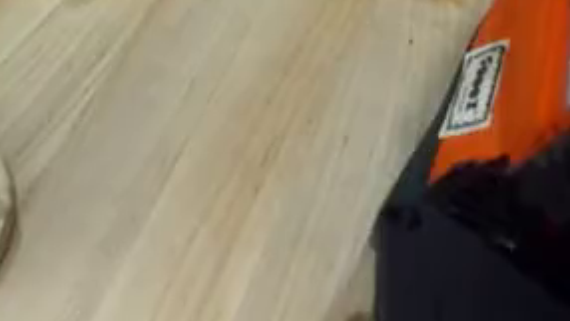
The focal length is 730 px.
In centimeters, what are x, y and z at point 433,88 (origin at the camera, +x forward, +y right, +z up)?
(29.2, 6.1, 2.9)

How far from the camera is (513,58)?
17.9cm

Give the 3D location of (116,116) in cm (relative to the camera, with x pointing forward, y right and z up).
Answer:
(29.6, -6.6, 1.8)

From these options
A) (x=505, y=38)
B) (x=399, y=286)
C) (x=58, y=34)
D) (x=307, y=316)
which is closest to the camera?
(x=399, y=286)

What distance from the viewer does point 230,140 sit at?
28.7 cm

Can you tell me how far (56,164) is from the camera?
0.287 metres

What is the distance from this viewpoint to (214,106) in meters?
0.295

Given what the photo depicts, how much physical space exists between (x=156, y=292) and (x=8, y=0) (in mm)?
156

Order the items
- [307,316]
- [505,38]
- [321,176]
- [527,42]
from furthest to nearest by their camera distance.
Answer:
[321,176] → [307,316] → [505,38] → [527,42]

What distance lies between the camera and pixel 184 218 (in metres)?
0.272

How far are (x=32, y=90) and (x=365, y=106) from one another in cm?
13.5

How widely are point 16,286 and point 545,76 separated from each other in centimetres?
19.5

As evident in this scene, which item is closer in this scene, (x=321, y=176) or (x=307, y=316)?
(x=307, y=316)

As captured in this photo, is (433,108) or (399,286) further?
(433,108)

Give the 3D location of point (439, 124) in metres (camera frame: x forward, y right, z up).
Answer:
(0.224, 0.049, 0.011)

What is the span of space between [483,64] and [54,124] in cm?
17.5

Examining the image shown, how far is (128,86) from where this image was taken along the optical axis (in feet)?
0.995

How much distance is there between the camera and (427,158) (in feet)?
0.687

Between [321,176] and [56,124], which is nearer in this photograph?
[321,176]

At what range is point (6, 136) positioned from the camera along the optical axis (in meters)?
0.295

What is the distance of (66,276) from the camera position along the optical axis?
0.867ft

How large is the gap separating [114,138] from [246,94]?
0.176 feet

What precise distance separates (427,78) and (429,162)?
0.094 m
